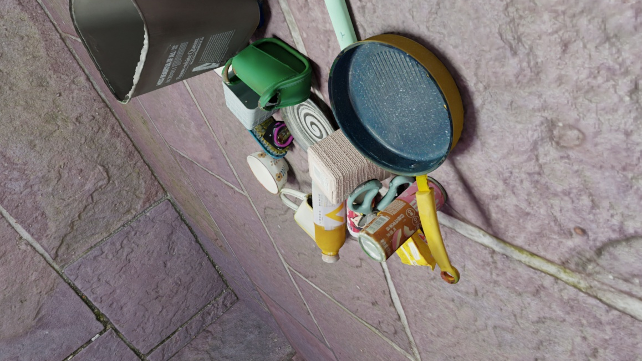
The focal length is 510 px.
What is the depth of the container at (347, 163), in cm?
81.7
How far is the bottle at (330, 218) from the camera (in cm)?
103.5
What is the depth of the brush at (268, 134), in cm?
111.9
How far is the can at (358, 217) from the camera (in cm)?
99.3
